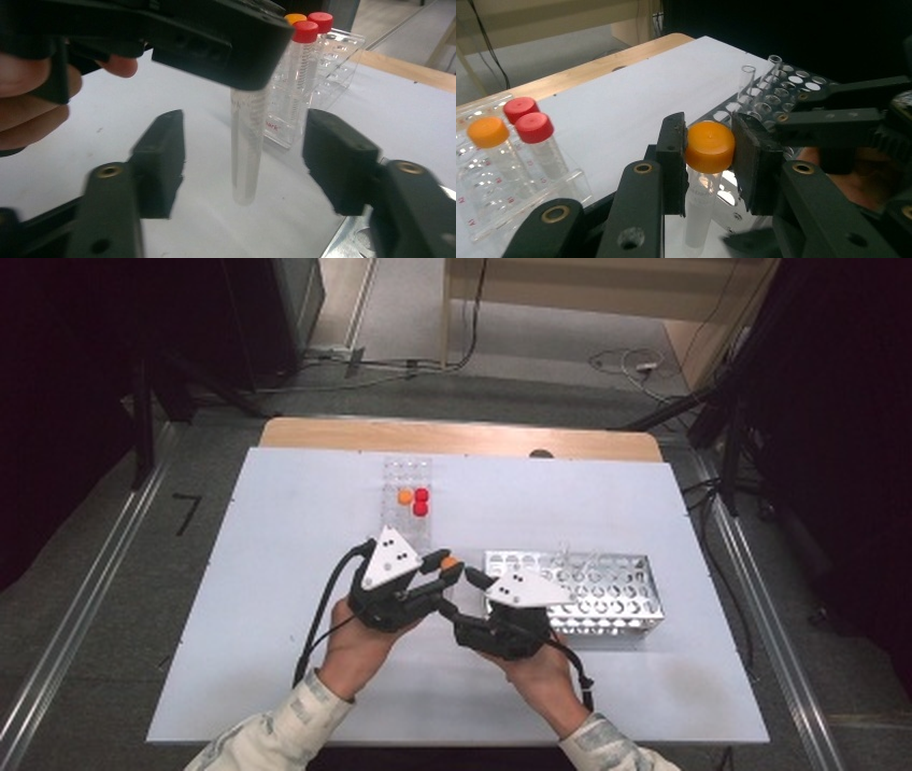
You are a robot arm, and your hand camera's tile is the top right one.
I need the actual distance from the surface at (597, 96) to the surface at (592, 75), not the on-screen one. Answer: 10.7 centimetres
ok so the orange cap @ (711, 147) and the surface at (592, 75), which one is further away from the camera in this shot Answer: The surface at (592, 75)
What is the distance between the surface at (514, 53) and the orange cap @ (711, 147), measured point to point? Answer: 240.0 centimetres
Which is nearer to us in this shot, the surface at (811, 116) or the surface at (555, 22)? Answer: The surface at (811, 116)
